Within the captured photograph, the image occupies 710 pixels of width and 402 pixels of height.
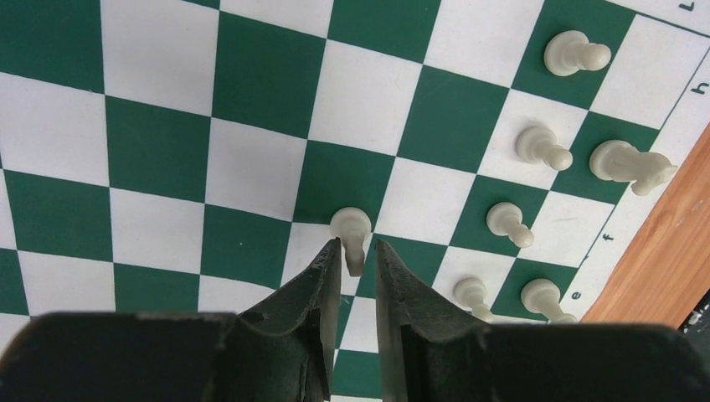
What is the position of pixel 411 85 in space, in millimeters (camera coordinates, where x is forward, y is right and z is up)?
(138, 19, 45)

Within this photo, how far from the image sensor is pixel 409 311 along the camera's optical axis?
7.8 cm

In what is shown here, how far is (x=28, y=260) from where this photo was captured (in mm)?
155

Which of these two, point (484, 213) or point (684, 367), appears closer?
point (684, 367)

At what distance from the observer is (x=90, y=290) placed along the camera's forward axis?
16.5 cm

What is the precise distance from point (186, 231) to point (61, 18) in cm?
8.6

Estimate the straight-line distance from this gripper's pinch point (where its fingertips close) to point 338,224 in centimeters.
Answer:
1.5

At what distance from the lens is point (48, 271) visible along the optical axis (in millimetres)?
159

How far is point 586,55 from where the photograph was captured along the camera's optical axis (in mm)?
120

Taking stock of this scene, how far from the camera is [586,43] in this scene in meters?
0.132

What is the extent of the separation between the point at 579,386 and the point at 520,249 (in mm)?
159

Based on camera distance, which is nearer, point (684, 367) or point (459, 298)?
point (684, 367)

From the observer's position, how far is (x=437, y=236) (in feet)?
0.557

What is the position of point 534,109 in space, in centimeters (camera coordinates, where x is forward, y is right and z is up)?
(14.7, 7.1, 3.9)

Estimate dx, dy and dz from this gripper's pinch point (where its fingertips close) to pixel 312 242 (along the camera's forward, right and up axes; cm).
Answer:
(1.5, -2.1, 0.0)

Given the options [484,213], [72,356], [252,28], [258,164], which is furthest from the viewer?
[484,213]

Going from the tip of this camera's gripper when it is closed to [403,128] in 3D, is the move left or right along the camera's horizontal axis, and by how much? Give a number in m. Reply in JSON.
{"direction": "right", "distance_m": 0.018}

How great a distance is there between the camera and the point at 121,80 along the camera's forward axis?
0.420 feet

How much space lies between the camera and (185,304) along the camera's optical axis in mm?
173

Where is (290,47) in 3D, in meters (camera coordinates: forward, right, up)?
(0.128, -0.025, 0.056)

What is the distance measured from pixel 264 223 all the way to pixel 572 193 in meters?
0.140

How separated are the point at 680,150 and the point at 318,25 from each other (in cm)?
16.7

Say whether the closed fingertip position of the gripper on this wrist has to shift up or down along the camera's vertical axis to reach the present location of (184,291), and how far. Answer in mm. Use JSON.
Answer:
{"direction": "down", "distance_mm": 23}

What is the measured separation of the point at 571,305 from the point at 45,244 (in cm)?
25.7

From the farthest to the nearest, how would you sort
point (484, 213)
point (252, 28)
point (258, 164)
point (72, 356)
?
point (484, 213) → point (258, 164) → point (252, 28) → point (72, 356)

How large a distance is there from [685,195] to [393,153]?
0.148m

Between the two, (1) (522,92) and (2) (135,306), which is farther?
(2) (135,306)
